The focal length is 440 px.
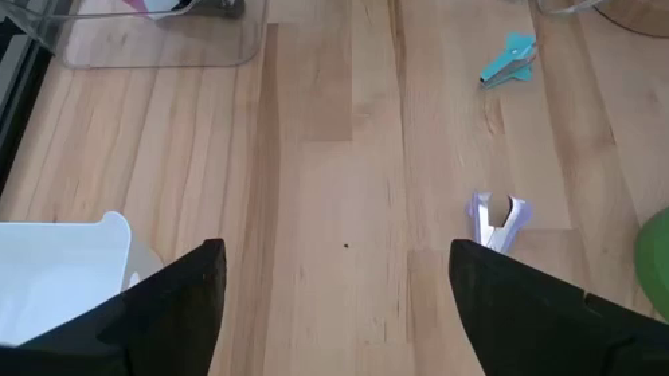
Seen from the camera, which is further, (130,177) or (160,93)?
(160,93)

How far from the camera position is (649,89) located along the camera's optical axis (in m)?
0.420

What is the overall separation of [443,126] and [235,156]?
196 mm

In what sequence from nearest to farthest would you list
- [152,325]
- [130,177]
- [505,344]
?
1. [152,325]
2. [505,344]
3. [130,177]

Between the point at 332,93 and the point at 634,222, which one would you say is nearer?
the point at 634,222

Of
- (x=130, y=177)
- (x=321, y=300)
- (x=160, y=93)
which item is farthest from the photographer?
(x=160, y=93)

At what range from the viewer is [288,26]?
0.472m

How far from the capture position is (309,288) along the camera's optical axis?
0.353 metres

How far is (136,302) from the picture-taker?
0.225ft

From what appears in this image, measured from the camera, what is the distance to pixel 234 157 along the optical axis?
40.6 cm

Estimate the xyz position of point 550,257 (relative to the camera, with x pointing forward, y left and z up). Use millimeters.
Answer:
(357, -170, -55)

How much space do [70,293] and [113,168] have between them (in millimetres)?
122

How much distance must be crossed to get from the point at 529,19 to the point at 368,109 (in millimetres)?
199

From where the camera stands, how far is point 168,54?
45.0 centimetres

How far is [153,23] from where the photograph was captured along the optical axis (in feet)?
1.485

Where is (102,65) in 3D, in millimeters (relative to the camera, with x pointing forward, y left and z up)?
(460, 256, 136)

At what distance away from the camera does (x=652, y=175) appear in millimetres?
384

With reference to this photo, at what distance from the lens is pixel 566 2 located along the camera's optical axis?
463mm

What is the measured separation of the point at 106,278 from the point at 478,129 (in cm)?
35.5

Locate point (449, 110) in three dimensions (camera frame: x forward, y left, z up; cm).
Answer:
(41.8, -10.7, 7.3)

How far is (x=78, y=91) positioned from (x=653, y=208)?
55.5 centimetres

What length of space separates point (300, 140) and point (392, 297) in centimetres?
16.6
